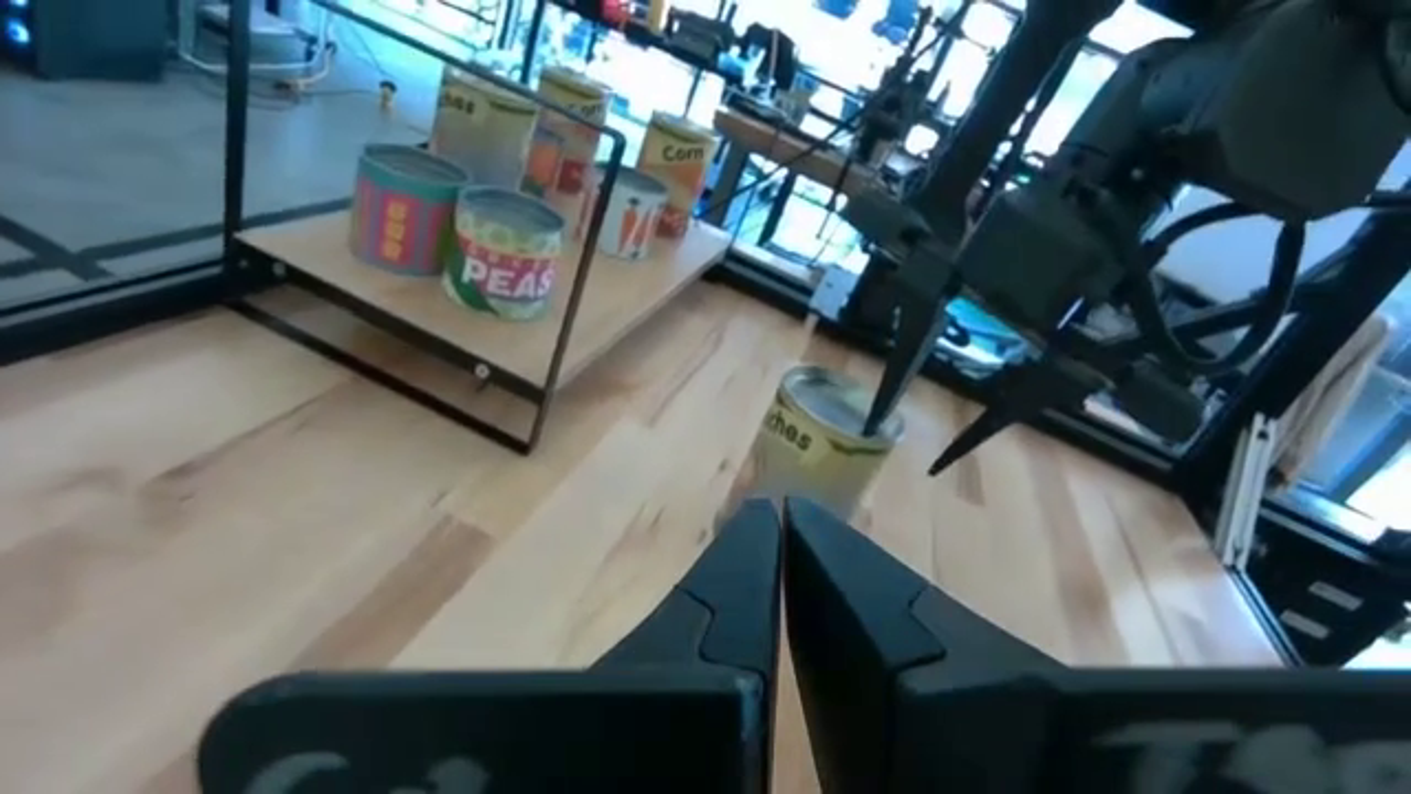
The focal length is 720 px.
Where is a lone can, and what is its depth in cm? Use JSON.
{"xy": [823, 431], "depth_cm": 34.4}
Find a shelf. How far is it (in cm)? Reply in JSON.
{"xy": [660, 279], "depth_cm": 57.5}
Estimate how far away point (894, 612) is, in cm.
6.9
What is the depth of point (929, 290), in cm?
33.4
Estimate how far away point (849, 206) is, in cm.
34.6
